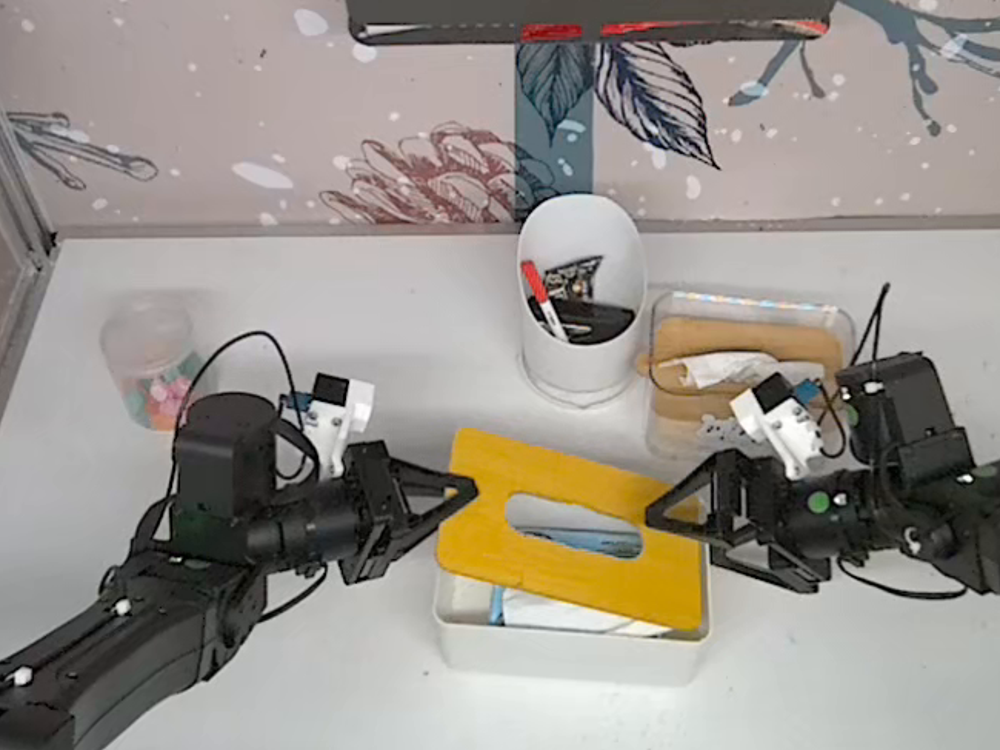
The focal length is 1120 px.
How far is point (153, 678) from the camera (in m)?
0.596
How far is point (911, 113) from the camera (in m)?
1.207
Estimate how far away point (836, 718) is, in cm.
88.7
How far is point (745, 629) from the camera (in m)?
0.937
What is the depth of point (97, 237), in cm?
125.9
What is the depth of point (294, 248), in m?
1.236
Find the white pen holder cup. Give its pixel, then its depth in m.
(580, 257), 1.051 m
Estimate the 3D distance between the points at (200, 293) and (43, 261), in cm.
22.0
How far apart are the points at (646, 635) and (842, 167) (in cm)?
63.3
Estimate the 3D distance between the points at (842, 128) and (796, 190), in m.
0.084
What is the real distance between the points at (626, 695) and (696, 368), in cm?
27.4
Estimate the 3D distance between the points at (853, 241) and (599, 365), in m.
0.379
